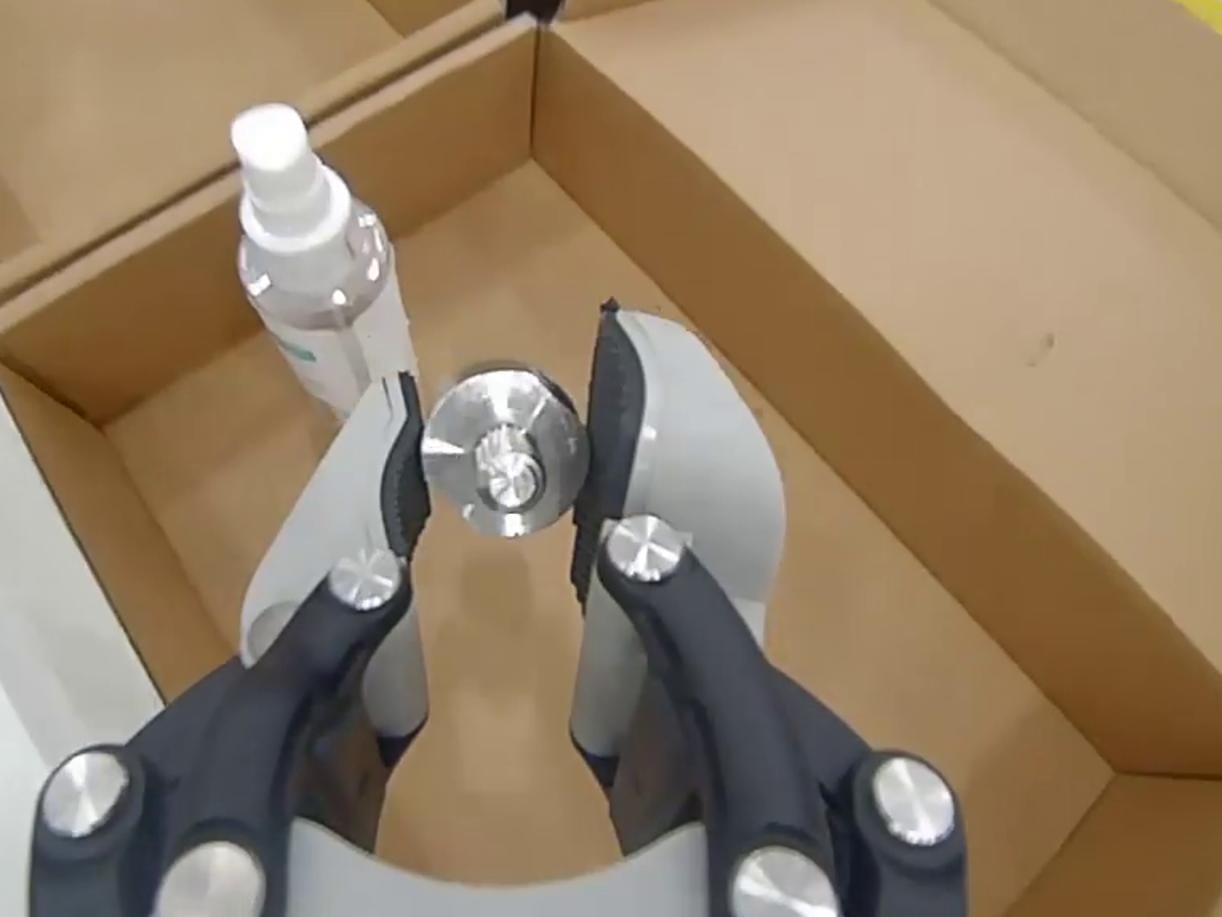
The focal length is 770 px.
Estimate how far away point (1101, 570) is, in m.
0.201
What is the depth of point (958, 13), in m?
0.346
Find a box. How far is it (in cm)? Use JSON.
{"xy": [1173, 452], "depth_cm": 22.4}
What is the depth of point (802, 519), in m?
0.266
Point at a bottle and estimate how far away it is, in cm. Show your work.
Position in the image: (312, 252)
Edges: (246, 292), (375, 214)
Size in the image = √((375 - 246)² + (292 - 214)²) = 151 px
Physical size ≈ 3.7 cm
Depth = focal length · physical size / size in the image = 770 · 3.7 / 151 = 18.9 cm
